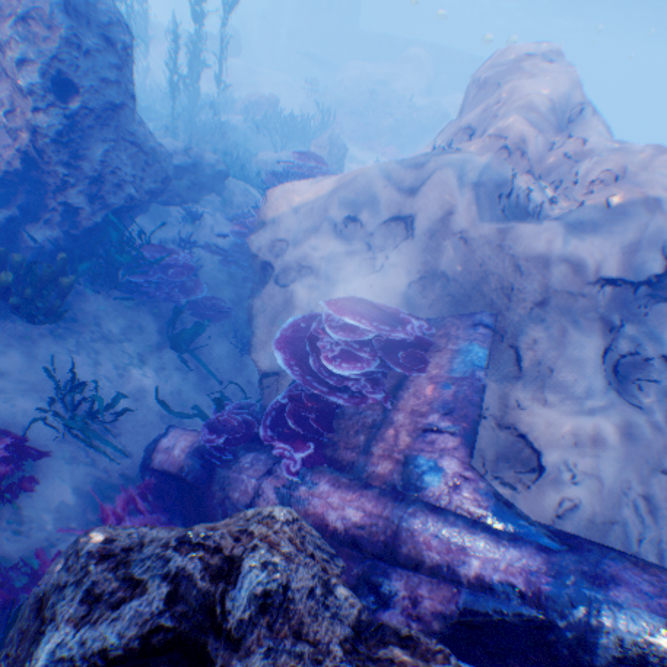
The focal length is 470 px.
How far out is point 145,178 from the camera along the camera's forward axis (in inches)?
337

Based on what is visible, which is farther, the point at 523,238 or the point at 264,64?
the point at 264,64

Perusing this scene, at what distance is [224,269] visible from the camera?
10299mm

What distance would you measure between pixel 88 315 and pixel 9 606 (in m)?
4.60

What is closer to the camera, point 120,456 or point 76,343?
point 120,456

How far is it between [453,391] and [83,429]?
4588 millimetres

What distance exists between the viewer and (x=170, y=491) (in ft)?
18.1

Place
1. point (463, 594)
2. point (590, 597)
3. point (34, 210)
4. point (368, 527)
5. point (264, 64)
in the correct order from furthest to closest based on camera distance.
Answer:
point (264, 64), point (34, 210), point (368, 527), point (463, 594), point (590, 597)

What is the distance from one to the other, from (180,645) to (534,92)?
427 inches

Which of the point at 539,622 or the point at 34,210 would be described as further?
the point at 34,210

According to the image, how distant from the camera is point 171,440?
543 cm

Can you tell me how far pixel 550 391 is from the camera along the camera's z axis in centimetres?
543

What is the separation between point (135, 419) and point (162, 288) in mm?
2782

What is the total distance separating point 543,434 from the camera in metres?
5.11

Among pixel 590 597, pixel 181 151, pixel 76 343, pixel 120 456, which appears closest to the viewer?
pixel 590 597

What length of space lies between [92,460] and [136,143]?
556 centimetres

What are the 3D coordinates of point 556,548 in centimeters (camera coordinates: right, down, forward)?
(146, 142, 306)

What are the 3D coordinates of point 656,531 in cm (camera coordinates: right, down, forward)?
(328, 205, 484)

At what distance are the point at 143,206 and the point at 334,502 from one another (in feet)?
26.5

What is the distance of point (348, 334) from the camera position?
486cm

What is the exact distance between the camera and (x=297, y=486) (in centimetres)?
434

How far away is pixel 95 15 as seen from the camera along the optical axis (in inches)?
300

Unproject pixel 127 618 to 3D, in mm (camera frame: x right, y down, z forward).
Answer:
(-874, 1209, 1827)
